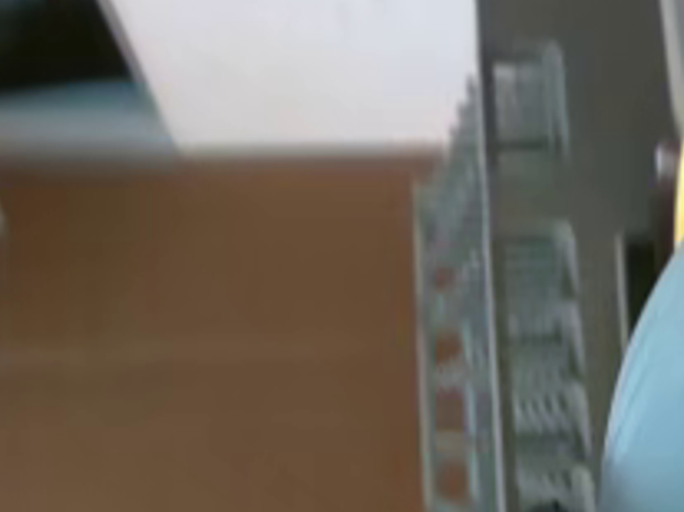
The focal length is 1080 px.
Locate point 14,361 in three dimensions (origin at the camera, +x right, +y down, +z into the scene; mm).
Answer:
(-328, 108, 1222)

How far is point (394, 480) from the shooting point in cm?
114.4

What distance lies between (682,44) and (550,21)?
1.152 feet

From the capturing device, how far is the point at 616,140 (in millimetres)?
531

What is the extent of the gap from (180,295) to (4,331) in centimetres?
18.0

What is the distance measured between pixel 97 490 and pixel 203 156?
364 mm

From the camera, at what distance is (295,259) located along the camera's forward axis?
121.3cm

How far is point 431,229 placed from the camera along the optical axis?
3.176ft

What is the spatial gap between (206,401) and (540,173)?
28.55 inches

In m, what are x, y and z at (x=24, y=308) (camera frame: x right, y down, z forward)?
(-0.322, 0.053, 1.232)

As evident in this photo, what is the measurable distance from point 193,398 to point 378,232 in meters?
0.258

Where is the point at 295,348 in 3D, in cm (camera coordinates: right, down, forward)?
(-4.3, 9.8, 119.2)

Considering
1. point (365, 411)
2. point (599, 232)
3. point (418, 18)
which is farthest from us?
point (365, 411)

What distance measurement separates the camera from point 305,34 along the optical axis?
95.8cm

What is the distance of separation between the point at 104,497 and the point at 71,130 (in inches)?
15.49

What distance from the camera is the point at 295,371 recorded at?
46.71 inches

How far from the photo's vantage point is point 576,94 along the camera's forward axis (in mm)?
537

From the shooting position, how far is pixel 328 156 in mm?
1230

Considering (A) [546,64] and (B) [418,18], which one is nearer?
(A) [546,64]

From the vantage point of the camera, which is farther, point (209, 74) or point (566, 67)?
point (209, 74)

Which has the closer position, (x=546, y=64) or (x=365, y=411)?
(x=546, y=64)

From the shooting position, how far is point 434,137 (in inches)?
47.59

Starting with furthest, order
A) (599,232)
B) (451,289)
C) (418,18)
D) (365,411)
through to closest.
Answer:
(365,411)
(451,289)
(418,18)
(599,232)
